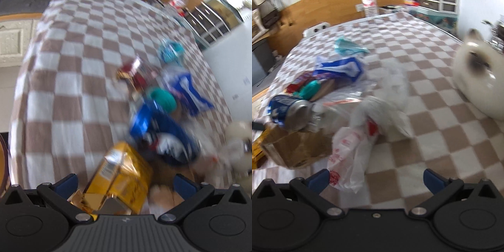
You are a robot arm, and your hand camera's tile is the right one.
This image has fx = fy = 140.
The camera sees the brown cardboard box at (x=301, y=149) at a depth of 163 mm.
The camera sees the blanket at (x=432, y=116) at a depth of 213 mm.
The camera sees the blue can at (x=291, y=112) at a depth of 187 mm.
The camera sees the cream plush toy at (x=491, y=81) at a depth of 163 mm.
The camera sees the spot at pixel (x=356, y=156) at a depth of 148 mm.
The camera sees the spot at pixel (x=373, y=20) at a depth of 574 mm.
